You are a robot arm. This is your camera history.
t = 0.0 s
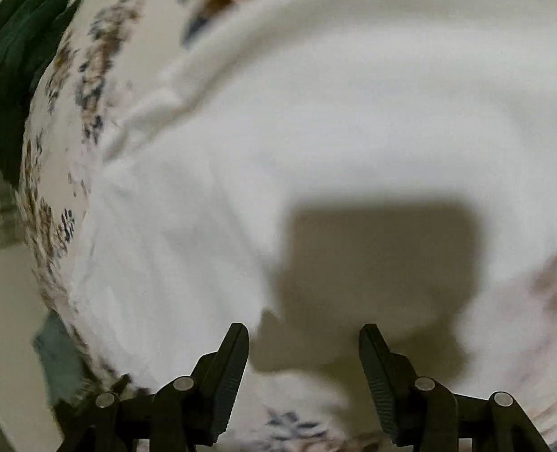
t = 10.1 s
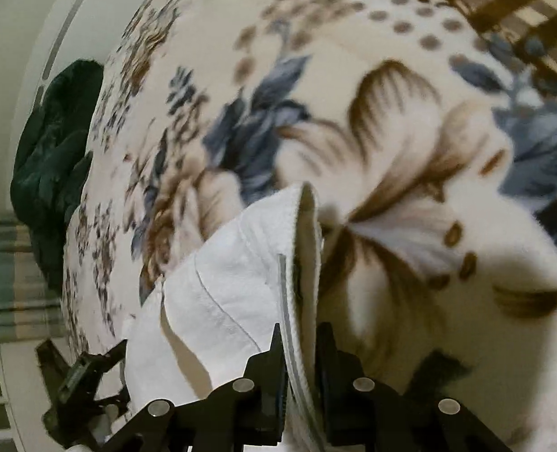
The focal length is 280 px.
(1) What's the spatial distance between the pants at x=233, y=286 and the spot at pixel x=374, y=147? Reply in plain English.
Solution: About 4.1 inches apart.
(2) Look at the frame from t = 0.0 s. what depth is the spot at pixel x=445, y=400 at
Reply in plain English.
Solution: 1.9 inches from the camera.
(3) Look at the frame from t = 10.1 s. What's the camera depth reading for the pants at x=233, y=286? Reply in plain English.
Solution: 5.8 inches from the camera.
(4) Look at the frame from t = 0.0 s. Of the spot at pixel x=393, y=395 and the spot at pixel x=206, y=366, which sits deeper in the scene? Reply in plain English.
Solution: The spot at pixel x=206, y=366 sits farther back.
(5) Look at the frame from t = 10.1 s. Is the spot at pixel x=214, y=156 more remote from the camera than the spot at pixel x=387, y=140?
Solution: yes
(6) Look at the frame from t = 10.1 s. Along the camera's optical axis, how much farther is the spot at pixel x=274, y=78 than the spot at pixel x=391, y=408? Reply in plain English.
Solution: Looks like 4.7 inches.
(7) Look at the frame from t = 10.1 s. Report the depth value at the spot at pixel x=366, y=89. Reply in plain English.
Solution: The camera is 5.1 inches from the spot at pixel x=366, y=89.
